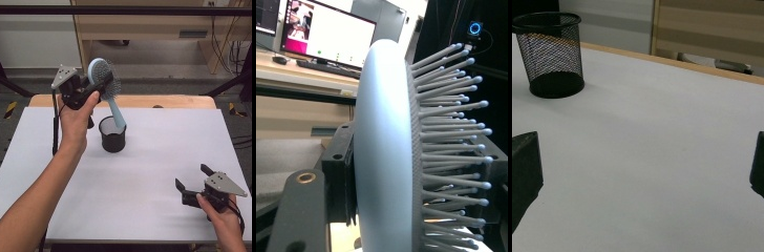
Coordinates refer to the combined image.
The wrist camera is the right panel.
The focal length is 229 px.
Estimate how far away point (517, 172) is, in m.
0.073
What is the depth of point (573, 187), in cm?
19.6
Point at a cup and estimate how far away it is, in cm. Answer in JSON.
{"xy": [550, 54], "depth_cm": 29.0}
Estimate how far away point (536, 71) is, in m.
0.302
